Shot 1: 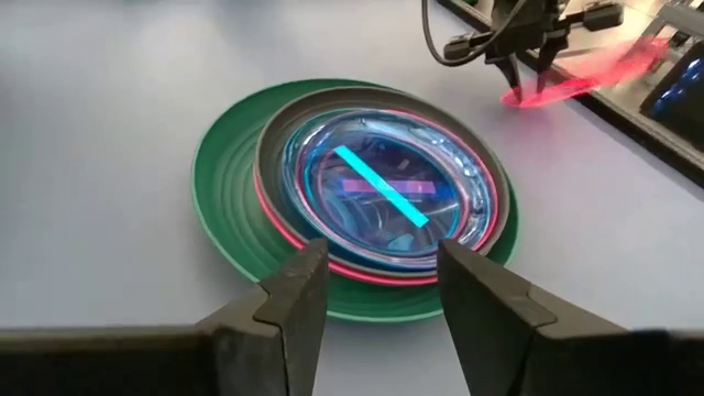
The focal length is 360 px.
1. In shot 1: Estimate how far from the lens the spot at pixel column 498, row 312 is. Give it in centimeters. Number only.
7.1
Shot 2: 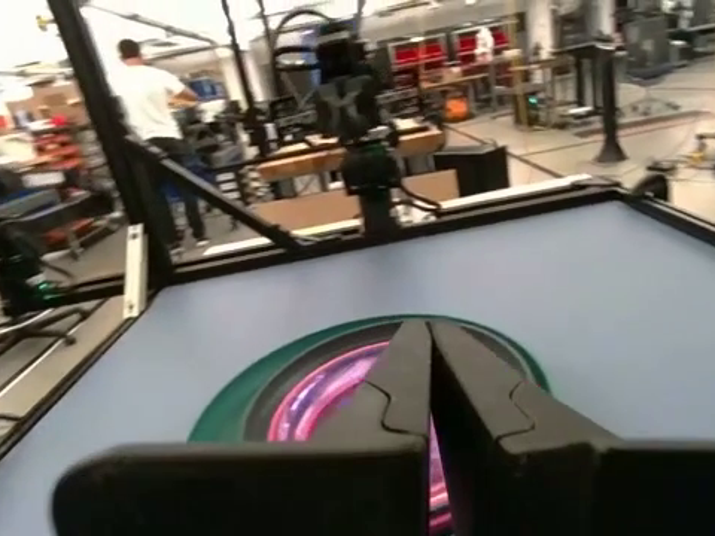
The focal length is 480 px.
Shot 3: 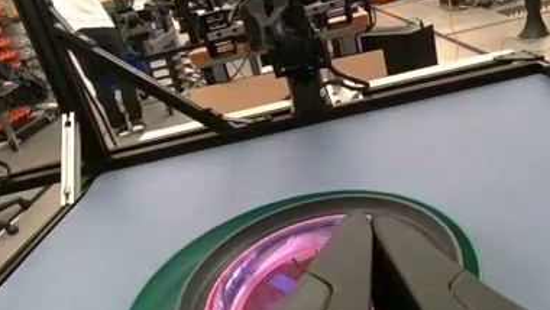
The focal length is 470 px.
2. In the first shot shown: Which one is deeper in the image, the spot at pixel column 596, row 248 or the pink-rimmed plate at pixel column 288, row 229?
spot at pixel column 596, row 248
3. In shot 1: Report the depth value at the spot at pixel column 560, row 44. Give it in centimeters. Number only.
40.6
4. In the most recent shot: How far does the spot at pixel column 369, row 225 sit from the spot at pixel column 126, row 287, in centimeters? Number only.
41.4
